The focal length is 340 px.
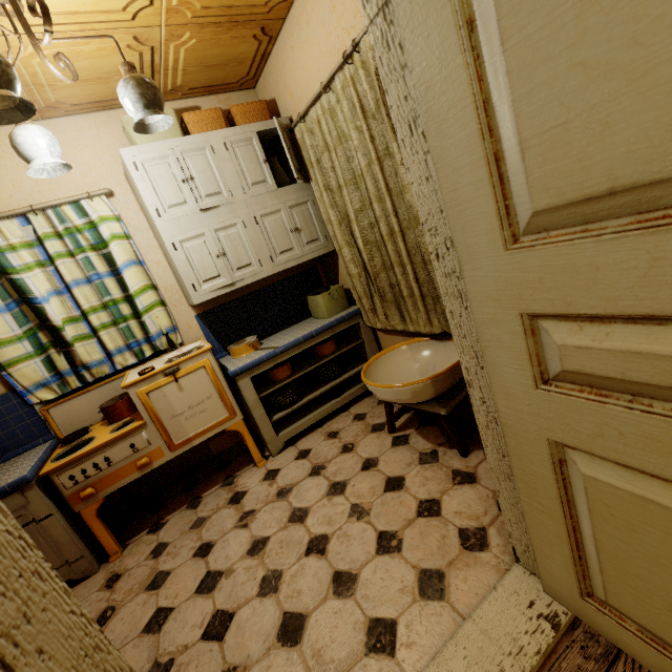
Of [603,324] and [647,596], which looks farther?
[647,596]

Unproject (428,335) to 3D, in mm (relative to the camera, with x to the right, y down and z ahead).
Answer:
(696, -4, 2518)

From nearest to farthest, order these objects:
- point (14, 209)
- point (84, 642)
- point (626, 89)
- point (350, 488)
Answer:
point (626, 89), point (84, 642), point (350, 488), point (14, 209)

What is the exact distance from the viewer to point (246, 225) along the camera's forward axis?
2650 millimetres

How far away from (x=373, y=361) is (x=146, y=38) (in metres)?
2.48

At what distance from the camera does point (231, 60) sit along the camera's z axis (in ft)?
8.32

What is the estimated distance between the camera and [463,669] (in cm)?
110

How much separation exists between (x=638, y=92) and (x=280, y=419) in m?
2.94

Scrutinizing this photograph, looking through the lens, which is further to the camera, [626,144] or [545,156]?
[545,156]

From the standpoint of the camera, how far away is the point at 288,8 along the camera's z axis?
7.32 ft

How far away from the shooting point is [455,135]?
0.75 metres

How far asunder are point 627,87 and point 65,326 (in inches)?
122

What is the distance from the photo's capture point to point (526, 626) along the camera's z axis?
45.2 inches

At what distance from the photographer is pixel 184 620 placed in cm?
166

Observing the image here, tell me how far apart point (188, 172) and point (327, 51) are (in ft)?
3.98

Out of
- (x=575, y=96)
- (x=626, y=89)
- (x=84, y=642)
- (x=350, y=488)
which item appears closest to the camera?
(x=626, y=89)

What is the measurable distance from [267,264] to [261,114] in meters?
1.22

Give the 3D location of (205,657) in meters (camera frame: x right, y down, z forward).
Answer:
(-0.57, 1.40, 1.46)

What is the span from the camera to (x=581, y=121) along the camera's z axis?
556 millimetres

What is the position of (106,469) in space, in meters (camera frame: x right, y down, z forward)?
(-1.51, 0.88, 2.21)

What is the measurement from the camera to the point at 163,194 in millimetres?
2359

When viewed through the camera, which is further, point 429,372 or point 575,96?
point 429,372

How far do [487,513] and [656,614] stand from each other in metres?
0.78
